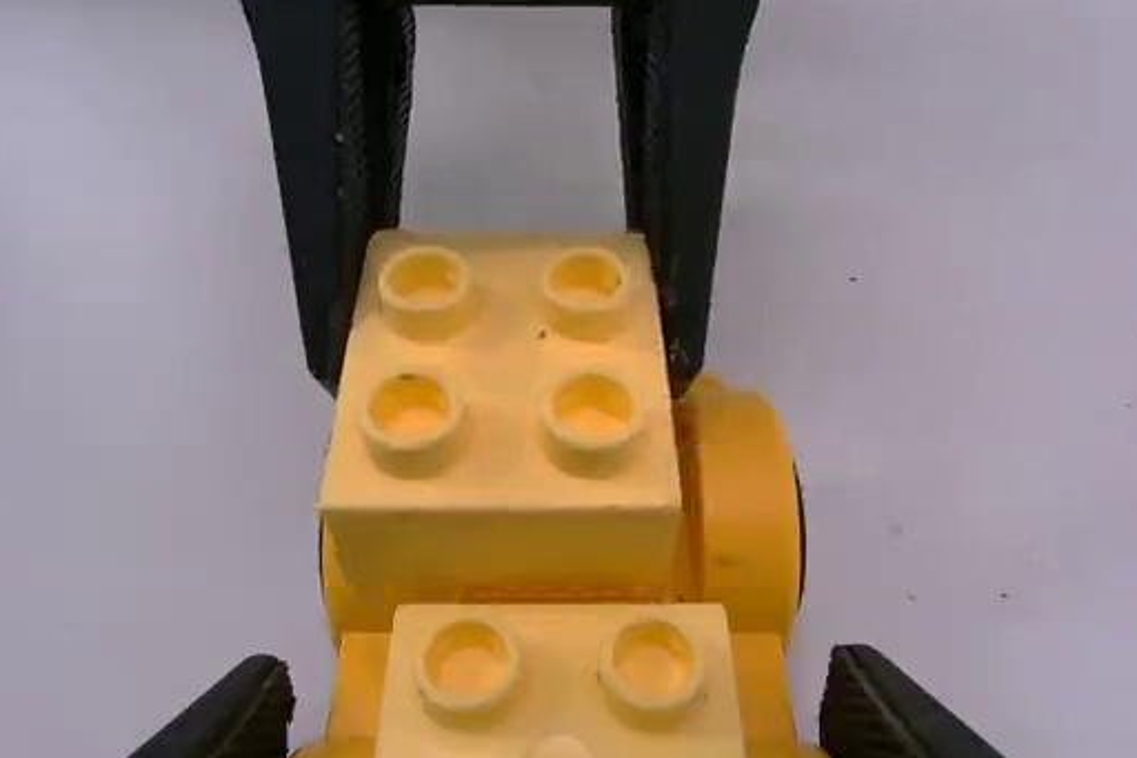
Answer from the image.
the pale yellow block at <505, 439> camera range ... 8.3 centimetres.
the pale yellow block at <505, 439> breadth ... 3.2 centimetres.
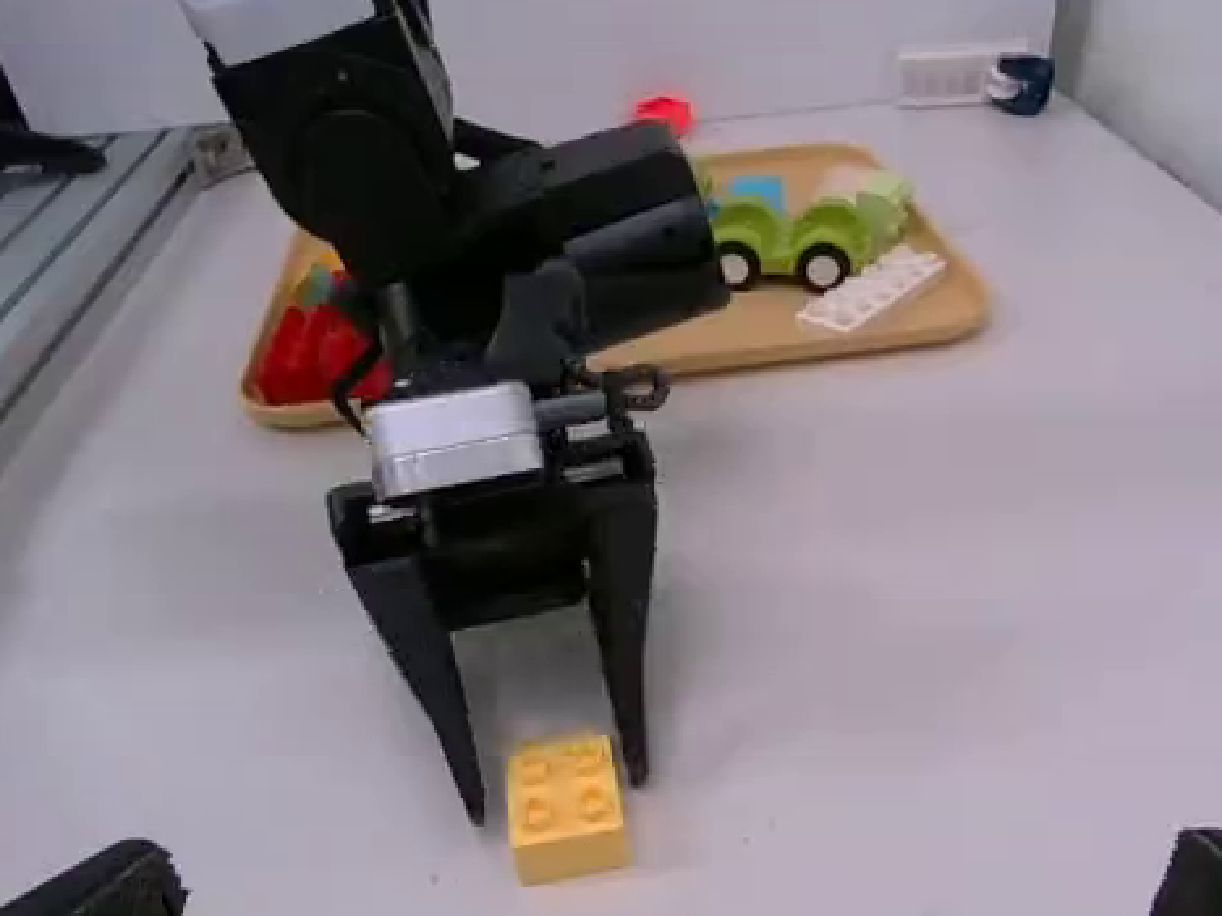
the yellow block at <563, 781> camera range ... 29.4 centimetres.
the yellow block at <563, 781> breadth ... 3.0 centimetres.
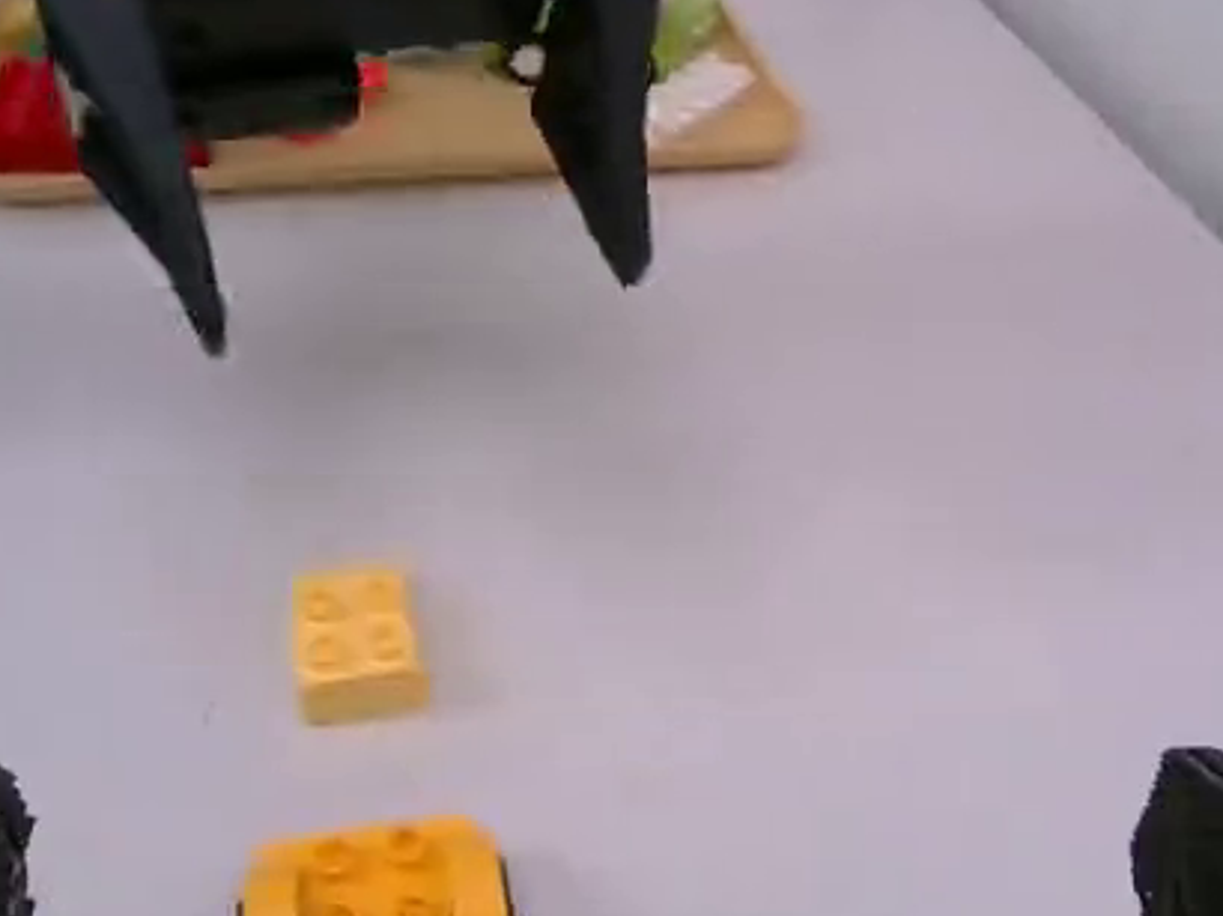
the yellow block at <356, 648> camera range ... 30.7 centimetres.
